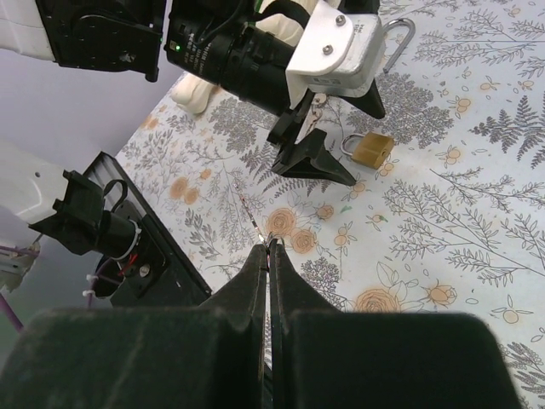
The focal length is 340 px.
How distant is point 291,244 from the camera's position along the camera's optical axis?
14.50 inches

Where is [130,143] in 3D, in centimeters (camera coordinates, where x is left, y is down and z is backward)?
(29.3, -13.3, -68.7)

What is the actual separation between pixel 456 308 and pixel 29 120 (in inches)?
29.58

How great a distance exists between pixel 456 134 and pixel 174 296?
1.236 ft

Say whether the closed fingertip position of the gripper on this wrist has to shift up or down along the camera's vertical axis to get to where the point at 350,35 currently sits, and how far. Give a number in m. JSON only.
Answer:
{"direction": "up", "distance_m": 0.115}

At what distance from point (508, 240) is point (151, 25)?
31.5 cm

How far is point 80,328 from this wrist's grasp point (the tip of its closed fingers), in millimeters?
117

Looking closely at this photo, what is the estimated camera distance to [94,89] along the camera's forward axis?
0.667 m

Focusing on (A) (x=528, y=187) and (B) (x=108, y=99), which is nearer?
(A) (x=528, y=187)

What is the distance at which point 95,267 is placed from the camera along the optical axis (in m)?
0.564

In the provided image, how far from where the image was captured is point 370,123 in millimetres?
382

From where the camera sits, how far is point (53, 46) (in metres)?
0.232

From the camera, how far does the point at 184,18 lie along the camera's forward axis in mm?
247

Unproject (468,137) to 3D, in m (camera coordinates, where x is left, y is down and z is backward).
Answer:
(-0.185, -0.067, -0.313)

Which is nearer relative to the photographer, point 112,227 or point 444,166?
point 444,166

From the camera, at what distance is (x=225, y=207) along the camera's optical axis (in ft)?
1.481

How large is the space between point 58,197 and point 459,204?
436mm

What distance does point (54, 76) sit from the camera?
61.9 centimetres

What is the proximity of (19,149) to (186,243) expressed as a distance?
0.729 feet

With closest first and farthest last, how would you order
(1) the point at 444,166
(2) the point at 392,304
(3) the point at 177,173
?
1. (2) the point at 392,304
2. (1) the point at 444,166
3. (3) the point at 177,173

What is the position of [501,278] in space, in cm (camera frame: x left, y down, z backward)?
(-17.5, 5.3, -25.2)

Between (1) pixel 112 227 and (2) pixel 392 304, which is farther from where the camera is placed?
(1) pixel 112 227

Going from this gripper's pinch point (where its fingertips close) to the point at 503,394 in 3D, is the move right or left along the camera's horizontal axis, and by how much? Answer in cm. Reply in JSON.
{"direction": "right", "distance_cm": 2.2}

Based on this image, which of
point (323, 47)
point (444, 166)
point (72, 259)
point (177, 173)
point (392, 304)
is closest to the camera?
point (323, 47)

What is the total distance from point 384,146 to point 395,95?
8.0 centimetres

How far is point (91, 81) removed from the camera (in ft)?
2.155

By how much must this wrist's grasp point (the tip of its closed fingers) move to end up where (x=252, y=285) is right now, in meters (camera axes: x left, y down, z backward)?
(0.004, 0.003, 0.053)
